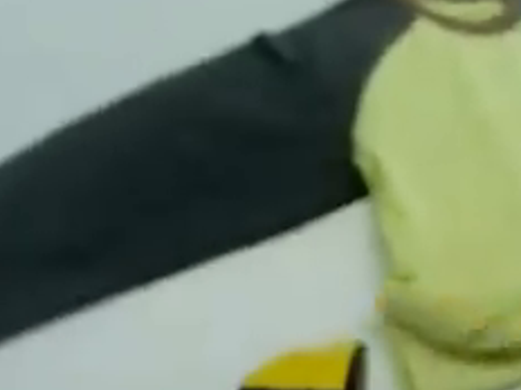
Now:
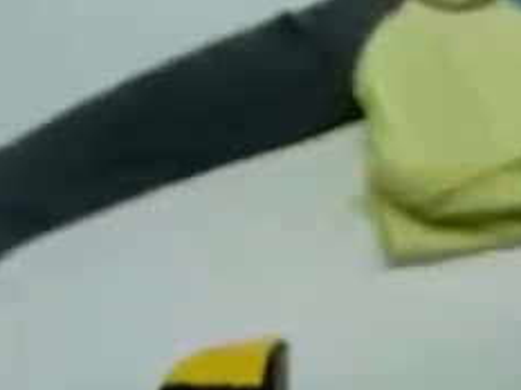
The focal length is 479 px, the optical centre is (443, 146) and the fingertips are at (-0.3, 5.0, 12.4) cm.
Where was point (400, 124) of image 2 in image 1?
[416, 207]
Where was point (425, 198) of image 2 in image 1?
[459, 335]
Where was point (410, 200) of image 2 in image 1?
[439, 337]
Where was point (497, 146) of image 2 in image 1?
out of view
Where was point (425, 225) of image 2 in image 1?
[455, 360]
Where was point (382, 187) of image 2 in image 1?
[402, 319]
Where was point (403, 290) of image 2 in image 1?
out of view
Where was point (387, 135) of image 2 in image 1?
[399, 224]
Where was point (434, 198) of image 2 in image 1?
[469, 334]
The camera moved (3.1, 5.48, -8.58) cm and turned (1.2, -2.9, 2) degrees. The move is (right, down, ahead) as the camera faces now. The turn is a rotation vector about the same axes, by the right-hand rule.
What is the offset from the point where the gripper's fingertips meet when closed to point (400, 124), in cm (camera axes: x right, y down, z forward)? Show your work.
Same point in image 1: (416, 207)
Lens distortion: small
Without the rotation = (416, 207) rotated by (-1.2, 2.9, -2) degrees = (443, 218)
Parallax in y = 218 - 124 = 94 px
Pixels from centre = 218 - 146 = 72 px
Depth = (focal length * move down - pixels from centre * move ahead) / parallax = (479 * 5.48 - 72 * (-8.58)) / 94 = (2624.92 - (-617.76)) / 94 = 3242.68 / 94 = 34.5 cm
Right of the camera = (x - centre x) * depth / focal length = (400 - 443) * 34.5 / 479 = -3.1 cm
Down from the camera = (y - centre y) * depth / focal length = (124 - 146) * 34.5 / 479 = -1.6 cm
From the fingertips = (right, down, depth) - fingertips = (-3.1, -1.6, 34.5) - (-0.3, 5.0, 12.4) = (-2.8, -6.6, 22.1) cm
If I closed now, would that point be between the fingertips? no
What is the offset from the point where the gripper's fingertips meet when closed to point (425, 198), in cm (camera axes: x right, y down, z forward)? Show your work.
Same point in image 1: (459, 335)
Lens distortion: large, but it mostly cancels out here
Without the rotation = (459, 335) rotated by (-1.2, 2.9, -2) degrees = (490, 346)
Parallax in y = 346 - 198 = 148 px
Pixels from centre = 346 - 146 = 200 px
Depth = (focal length * move down - pixels from centre * move ahead) / parallax = (479 * 5.48 - 200 * (-8.58)) / 148 = (2624.92 - (-1716)) / 148 = 4340.92 / 148 = 29.3 cm
Right of the camera = (x - centre x) * depth / focal length = (425 - 443) * 29.3 / 479 = -1.1 cm
Down from the camera = (y - centre y) * depth / focal length = (198 - 146) * 29.3 / 479 = 3.2 cm
From the fingertips = (right, down, depth) - fingertips = (-1.1, 3.2, 29.3) - (-0.3, 5.0, 12.4) = (-0.8, -1.8, 16.9) cm
If I closed now, would that point be between the fingertips? no
